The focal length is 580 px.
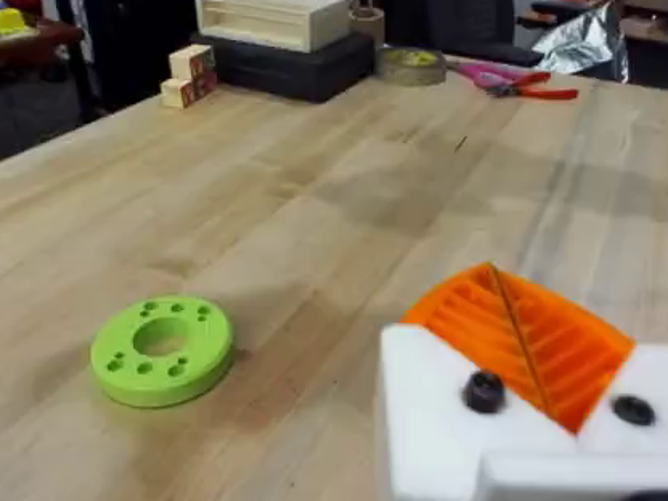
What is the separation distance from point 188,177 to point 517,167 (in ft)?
1.157

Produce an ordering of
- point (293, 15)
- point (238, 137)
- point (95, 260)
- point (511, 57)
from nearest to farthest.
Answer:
point (95, 260) < point (238, 137) < point (293, 15) < point (511, 57)

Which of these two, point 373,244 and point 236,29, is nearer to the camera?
point 373,244

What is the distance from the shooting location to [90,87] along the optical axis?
94.07 inches

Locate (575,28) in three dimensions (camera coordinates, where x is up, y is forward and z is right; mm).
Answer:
(585, 1512, 636)

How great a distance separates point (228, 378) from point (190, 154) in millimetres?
345

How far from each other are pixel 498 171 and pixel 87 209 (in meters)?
0.419

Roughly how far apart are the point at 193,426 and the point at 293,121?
1.560 ft

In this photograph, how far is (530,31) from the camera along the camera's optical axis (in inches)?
74.03

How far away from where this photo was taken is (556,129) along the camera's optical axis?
72.3 centimetres

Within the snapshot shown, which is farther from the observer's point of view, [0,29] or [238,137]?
[0,29]

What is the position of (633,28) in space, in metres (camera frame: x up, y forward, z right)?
(0.697, 1.796, 0.940)

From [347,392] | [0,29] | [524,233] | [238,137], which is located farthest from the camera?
[0,29]

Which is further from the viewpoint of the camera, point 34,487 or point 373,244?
point 373,244

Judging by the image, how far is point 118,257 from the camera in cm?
49.3

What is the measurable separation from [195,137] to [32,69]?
10.398 feet

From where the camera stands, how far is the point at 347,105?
0.786 m

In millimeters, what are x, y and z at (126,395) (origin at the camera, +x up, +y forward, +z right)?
(-87, 355, -124)

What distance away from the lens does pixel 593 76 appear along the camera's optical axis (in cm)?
148.7

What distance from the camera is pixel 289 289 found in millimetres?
456

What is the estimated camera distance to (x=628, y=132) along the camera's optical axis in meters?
0.715

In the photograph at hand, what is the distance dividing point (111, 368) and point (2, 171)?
366 mm

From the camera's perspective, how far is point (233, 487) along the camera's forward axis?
31.7cm
